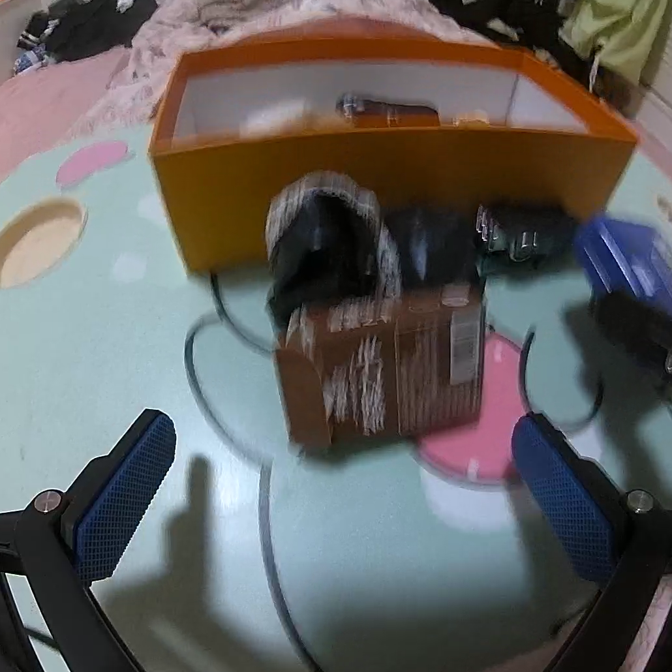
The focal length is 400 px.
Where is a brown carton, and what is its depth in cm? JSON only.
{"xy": [363, 367], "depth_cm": 10.9}
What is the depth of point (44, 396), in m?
0.13
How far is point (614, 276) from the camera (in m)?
0.12
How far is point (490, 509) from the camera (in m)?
0.12
